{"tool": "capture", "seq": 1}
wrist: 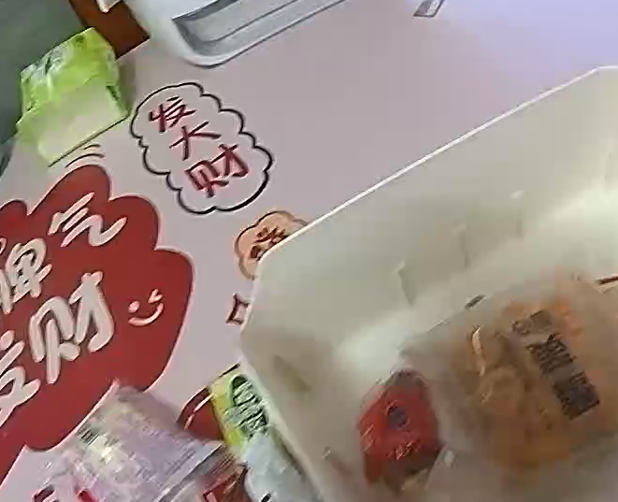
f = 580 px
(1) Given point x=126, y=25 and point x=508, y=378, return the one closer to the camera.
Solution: point x=508, y=378
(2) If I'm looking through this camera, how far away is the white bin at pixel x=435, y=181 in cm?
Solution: approximately 26 centimetres
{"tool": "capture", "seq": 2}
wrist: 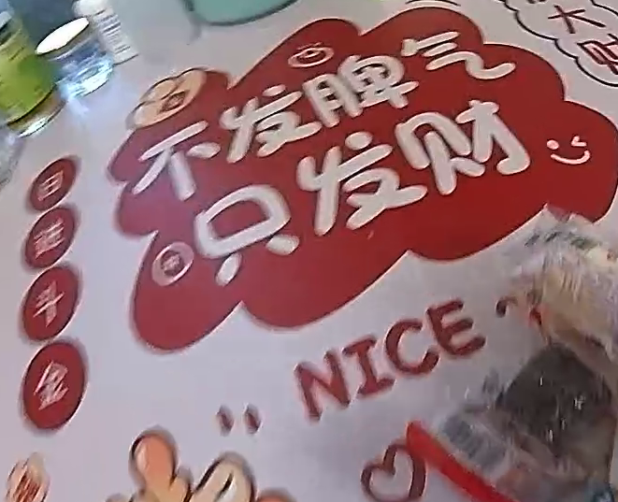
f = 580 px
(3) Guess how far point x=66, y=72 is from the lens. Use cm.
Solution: approximately 53 centimetres
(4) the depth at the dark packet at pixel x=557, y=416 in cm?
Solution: approximately 22 centimetres
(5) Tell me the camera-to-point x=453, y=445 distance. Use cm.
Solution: approximately 24 centimetres
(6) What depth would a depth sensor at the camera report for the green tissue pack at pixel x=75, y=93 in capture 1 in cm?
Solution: approximately 49 centimetres
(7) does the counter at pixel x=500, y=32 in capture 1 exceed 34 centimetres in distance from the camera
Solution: yes
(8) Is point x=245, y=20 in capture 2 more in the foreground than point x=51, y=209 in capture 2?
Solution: no
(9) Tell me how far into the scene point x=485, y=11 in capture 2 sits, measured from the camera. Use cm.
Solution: approximately 44 centimetres
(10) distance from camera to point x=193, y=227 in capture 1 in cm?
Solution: approximately 40 centimetres
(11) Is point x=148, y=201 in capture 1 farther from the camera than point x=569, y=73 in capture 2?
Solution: yes
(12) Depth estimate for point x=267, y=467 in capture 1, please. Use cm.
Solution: approximately 24 centimetres
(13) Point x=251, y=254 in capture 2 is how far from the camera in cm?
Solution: approximately 34 centimetres
